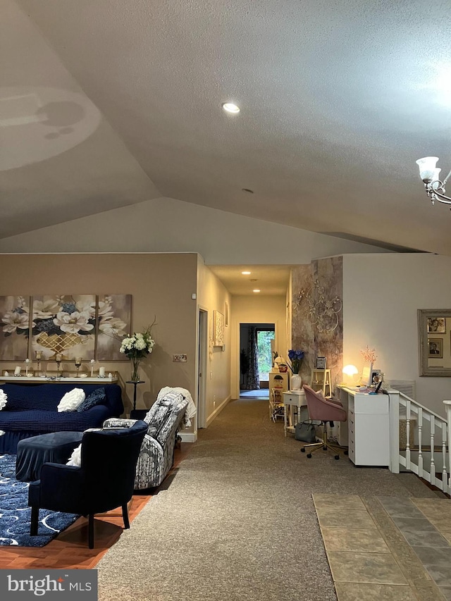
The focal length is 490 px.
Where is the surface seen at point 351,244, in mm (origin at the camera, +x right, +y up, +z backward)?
(2068, 927, -8125)

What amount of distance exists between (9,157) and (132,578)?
4.61m

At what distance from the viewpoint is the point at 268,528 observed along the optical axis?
383 cm

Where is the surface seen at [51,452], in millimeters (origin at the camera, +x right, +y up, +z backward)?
(-1635, -1433, -4652)

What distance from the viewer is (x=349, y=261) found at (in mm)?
7523

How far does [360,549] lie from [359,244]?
5.54 m

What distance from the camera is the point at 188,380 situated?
734cm

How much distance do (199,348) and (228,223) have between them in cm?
214

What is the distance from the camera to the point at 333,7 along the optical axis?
8.72 ft

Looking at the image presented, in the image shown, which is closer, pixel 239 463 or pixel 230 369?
pixel 239 463

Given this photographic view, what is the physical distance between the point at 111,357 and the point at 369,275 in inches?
160

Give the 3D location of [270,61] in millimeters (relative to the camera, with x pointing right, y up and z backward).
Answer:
(311, 1637, -3387)

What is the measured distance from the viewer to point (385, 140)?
13.3 feet

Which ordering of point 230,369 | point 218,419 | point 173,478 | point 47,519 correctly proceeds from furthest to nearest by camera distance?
point 230,369 → point 218,419 → point 173,478 → point 47,519

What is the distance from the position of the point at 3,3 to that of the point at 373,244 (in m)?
6.22

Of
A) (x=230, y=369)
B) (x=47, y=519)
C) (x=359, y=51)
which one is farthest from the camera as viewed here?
(x=230, y=369)

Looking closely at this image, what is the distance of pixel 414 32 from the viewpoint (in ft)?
8.74

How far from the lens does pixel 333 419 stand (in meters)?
6.34

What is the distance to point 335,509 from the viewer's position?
427cm

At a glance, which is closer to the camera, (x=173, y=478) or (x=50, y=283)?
(x=173, y=478)

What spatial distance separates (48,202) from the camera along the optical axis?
7219 millimetres

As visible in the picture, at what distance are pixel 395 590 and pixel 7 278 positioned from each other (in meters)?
6.91

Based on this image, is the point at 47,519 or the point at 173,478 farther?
the point at 173,478
